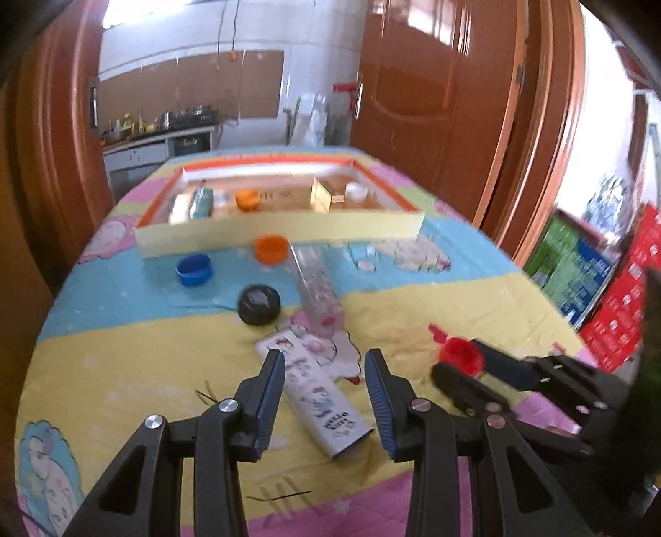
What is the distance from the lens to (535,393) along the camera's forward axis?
131 mm

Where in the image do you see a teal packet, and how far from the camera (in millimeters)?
(201, 202), 271 millimeters

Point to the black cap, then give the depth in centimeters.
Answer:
(259, 304), 16.2 centimeters

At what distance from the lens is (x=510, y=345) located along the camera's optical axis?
6.73 inches

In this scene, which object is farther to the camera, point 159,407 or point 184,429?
point 159,407

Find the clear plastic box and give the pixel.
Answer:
[317, 290]

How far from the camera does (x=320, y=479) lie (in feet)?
0.294

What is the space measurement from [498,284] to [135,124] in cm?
248.5

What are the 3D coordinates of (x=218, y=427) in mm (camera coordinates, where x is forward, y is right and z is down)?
(60, -33, 46)

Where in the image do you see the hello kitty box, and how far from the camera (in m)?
[317,395], 0.118 m

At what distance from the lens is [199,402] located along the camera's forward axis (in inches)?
4.39

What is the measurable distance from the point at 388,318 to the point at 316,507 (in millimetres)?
134

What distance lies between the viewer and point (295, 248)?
0.209 meters

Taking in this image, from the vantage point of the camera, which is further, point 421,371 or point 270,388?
point 421,371

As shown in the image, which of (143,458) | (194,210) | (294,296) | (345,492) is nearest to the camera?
(143,458)

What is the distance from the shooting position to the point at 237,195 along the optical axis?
0.291 metres

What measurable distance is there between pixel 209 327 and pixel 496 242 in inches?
27.60

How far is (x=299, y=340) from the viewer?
0.475 feet

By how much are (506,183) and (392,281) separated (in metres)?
0.569

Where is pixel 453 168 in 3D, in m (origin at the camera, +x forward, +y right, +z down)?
(0.652, 0.359, -0.298)

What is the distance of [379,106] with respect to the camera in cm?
91.6
